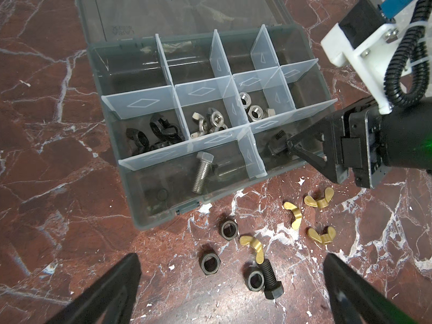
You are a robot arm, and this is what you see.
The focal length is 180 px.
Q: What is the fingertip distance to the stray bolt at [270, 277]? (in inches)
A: 7
